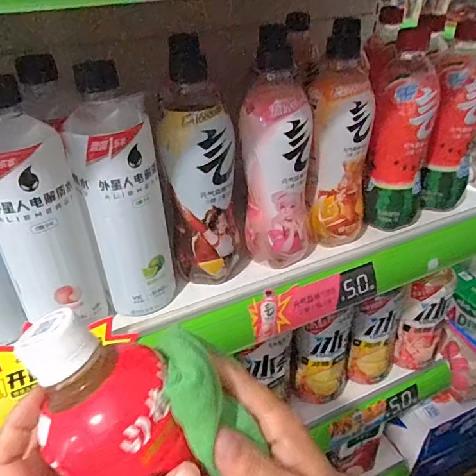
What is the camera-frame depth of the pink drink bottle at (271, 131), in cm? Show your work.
Edges: (276, 23), (275, 268)
True span parallel to the image plane: about 23.4 cm
Span in the image = sqrt((276 - 275)^2 + (268 - 23)^2) = 245 px
Focal length: about 430 px
Depth = focal length * true span / span in the image = 430 * 23.4 / 245 = 41.1 cm
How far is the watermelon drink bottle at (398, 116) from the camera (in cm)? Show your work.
Edges: (417, 26), (391, 231)
True span parallel to the image plane: about 22.4 cm
Span in the image = sqrt((417 - 391)^2 + (231 - 26)^2) = 207 px
Depth = focal length * true span / span in the image = 430 * 22.4 / 207 = 46.5 cm
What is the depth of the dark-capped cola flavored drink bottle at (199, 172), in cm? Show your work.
Edges: (191, 32), (202, 283)
True span parallel to the image plane: about 22.5 cm
Span in the image = sqrt((202 - 191)^2 + (283 - 32)^2) = 251 px
Depth = focal length * true span / span in the image = 430 * 22.5 / 251 = 38.5 cm
